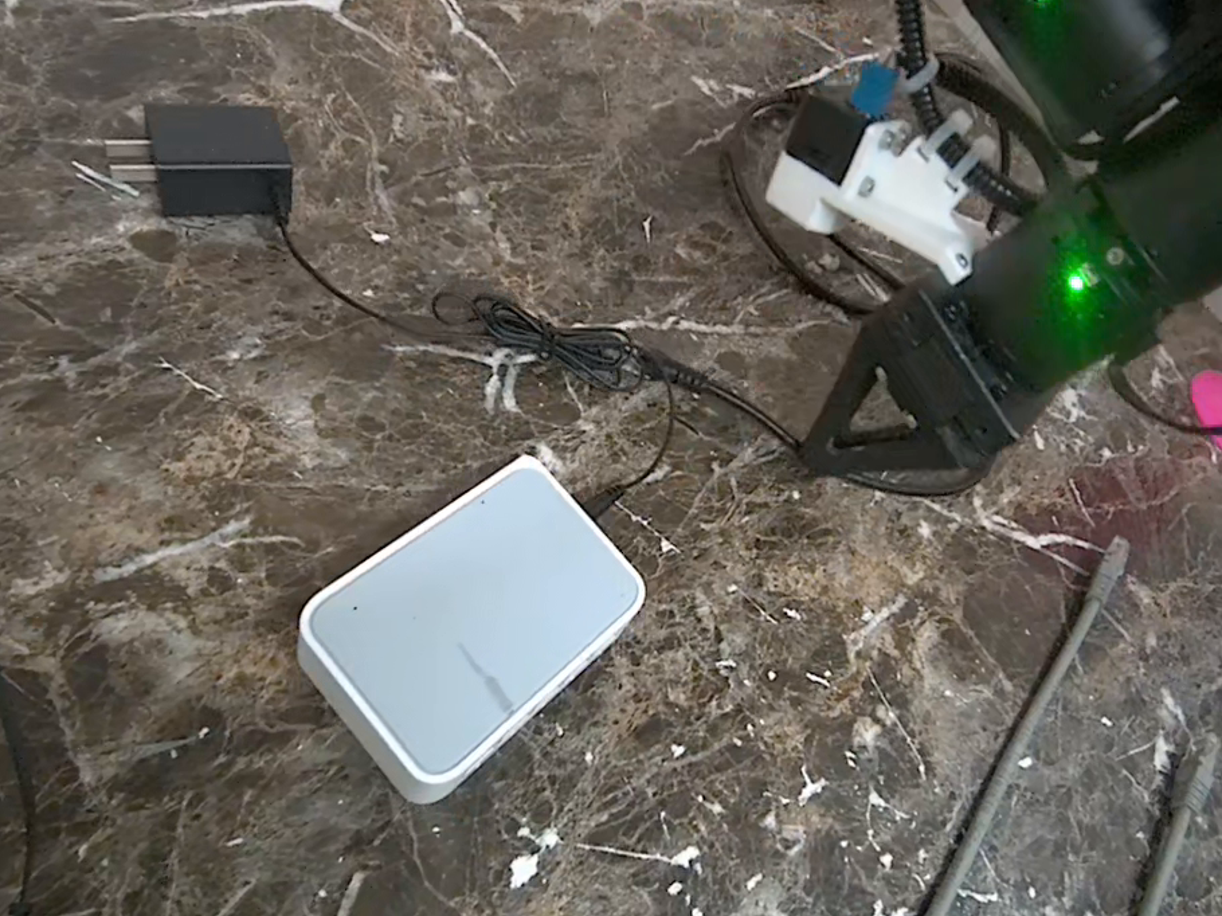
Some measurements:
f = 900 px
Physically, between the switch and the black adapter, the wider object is the switch.
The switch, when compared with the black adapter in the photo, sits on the right.
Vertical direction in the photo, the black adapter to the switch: down.
